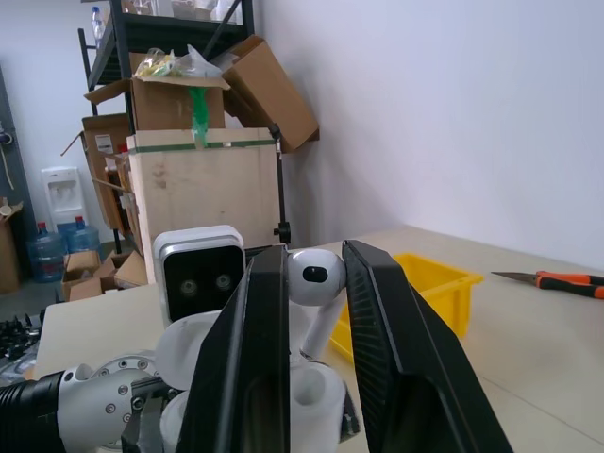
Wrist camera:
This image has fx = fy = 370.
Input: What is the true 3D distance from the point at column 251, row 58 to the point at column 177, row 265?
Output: Approx. 101.8 centimetres.
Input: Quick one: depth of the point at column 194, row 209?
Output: Approx. 104.4 centimetres.
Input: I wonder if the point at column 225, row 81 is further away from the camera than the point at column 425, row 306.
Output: Yes.
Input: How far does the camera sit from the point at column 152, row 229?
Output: Approx. 100.3 centimetres.
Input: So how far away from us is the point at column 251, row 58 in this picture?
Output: Approx. 106.4 centimetres.
